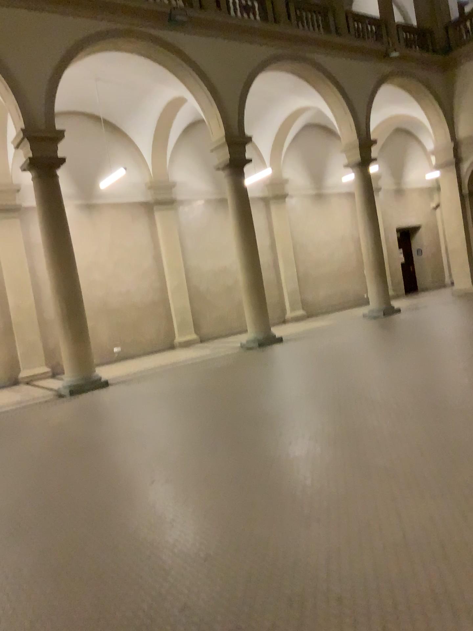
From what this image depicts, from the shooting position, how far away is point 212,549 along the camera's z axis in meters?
2.96

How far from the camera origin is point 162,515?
139 inches

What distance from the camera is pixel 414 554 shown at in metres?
2.60

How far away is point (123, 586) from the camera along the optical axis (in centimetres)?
271

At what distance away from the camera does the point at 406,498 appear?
10.6ft

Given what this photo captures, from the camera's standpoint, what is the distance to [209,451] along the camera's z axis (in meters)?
4.78

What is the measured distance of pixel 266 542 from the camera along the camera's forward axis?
9.68 ft

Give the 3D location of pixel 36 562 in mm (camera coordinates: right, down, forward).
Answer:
(-1183, 1510, 3127)

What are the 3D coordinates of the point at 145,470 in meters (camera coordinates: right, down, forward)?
(-0.78, 1.40, 4.54)

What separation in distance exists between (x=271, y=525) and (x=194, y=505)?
0.69m

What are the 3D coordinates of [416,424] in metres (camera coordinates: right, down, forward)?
(1.58, 1.00, 4.57)

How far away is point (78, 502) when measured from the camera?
4.00 metres

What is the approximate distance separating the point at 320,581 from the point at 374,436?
213 centimetres

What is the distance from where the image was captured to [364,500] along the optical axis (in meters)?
3.30
